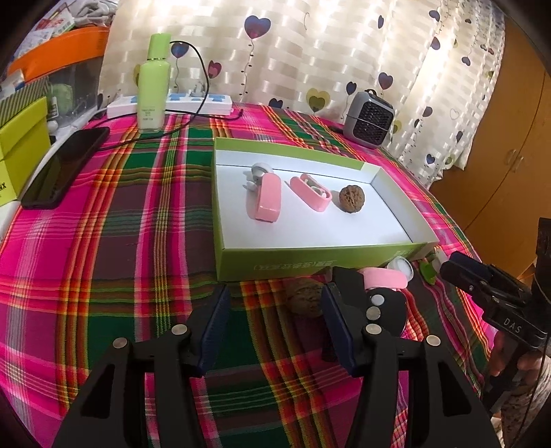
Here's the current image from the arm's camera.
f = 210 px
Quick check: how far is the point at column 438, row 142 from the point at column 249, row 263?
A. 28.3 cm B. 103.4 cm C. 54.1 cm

B

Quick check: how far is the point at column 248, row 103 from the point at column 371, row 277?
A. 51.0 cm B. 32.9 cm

A

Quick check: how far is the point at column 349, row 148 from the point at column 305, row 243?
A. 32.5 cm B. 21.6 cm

A

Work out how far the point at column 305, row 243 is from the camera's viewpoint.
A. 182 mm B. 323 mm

A

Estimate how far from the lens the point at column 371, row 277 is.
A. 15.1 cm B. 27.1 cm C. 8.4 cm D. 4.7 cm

A

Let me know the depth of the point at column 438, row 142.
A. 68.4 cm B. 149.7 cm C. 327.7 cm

A

